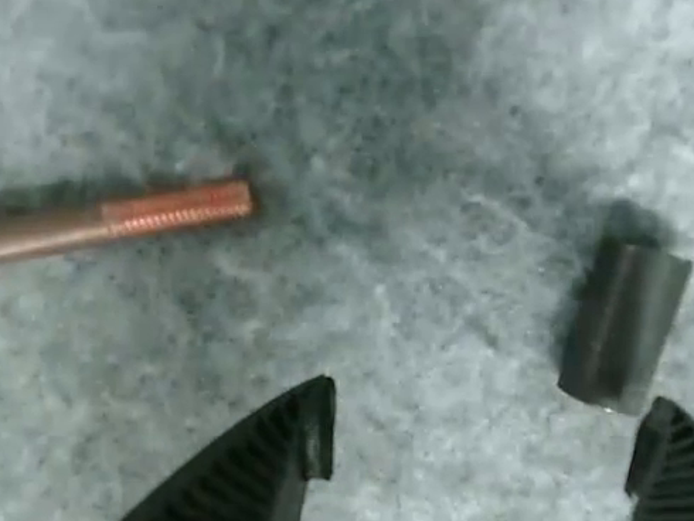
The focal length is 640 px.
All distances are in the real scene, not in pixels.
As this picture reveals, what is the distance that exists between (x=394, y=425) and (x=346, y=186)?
0.182 ft

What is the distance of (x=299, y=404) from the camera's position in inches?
4.55

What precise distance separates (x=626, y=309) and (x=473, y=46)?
6.3cm

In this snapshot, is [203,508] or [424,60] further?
[424,60]

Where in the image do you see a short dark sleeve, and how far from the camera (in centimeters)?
[625,320], 12.7 centimeters

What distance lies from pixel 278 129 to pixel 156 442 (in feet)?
0.26

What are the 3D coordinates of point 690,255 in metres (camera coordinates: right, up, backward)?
(0.075, 0.001, -0.135)

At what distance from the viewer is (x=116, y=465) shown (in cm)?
15.4

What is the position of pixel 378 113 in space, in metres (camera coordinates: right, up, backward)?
(0.007, 0.032, -0.138)

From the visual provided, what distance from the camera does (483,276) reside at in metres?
0.14

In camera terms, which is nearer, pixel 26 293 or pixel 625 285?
pixel 625 285

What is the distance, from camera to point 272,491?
0.10 metres

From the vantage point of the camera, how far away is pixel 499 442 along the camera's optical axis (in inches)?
5.64

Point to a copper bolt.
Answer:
[71,231]

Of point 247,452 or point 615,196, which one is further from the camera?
point 615,196

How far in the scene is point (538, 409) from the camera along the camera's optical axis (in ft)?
0.47

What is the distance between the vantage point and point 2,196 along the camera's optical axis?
0.483 ft

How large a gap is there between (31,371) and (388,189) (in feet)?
0.30

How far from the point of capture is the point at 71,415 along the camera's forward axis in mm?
153
